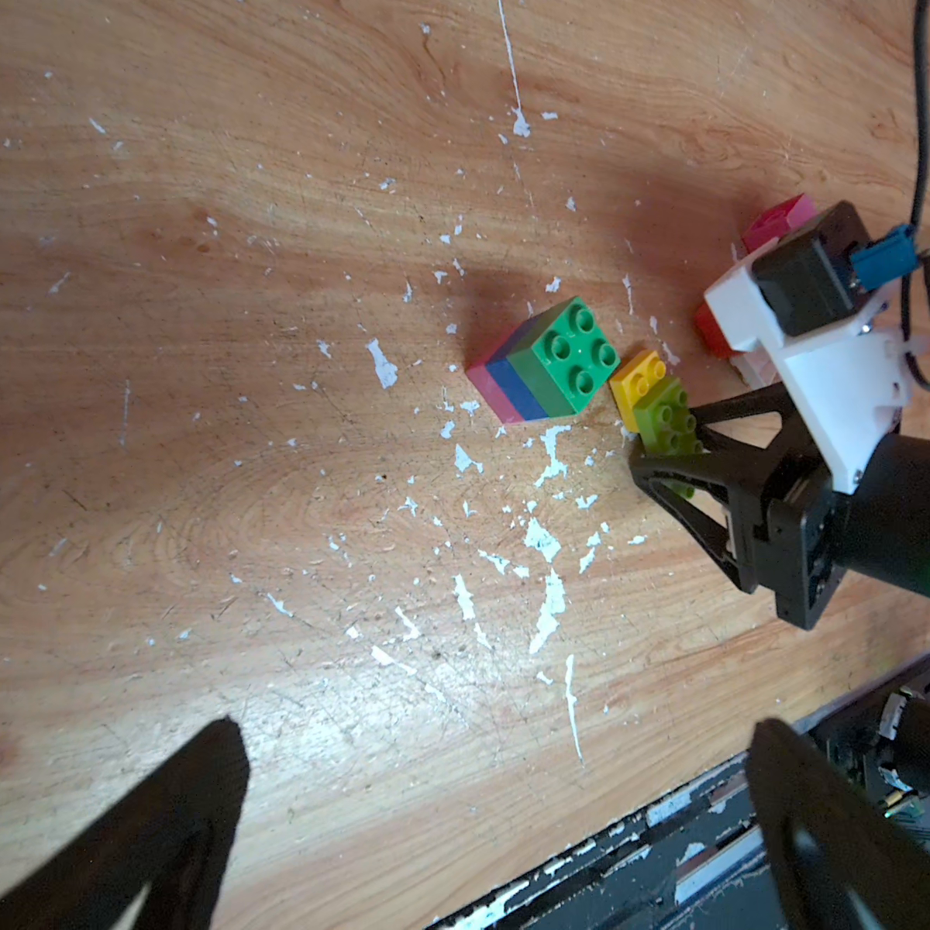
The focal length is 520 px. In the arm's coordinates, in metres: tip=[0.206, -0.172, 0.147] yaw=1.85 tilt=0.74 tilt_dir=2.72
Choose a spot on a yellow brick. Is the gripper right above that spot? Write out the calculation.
Yellow brick: at (632, 382)
Spot straight below the gripper: (327, 606)
Offset right in the picture: about 0.151 m
Offset up in the picture: about 0.096 m
Picture right, in the arm's axes = (cos(yaw), sin(yaw)) = (cos(1.85), sin(1.85)) = (-0.276, 0.961)
Picture up, in the arm's axes = (-sin(yaw), cos(yaw)) = (-0.961, -0.276)
Move = offset right * picture right + offset up * picture up = 0.151 * (-0.276, 0.961) + 0.096 * (-0.961, -0.276) = (-0.134, 0.119) m
Target = tip + move = (0.206, -0.172) + (-0.134, 0.119) = (0.072, -0.053) m
Distance to move = sqrt((-0.134)^2 + 0.119^2) = 0.179 m
Lined up (within 0.02 m)? 0.179 >= 0.02, so no
